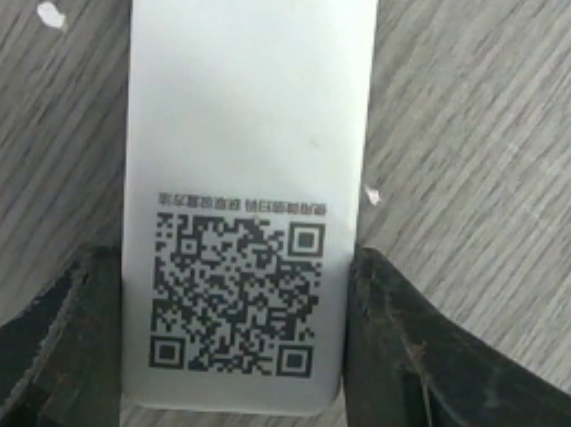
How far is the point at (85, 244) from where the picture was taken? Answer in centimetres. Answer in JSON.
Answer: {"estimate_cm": 14.0}
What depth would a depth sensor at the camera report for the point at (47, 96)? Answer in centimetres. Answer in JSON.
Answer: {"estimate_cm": 14.4}
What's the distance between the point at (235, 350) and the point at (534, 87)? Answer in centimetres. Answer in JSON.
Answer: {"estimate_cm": 6.7}
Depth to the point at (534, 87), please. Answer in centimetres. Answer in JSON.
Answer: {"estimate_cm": 14.8}
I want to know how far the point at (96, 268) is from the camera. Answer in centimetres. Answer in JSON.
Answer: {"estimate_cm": 12.7}
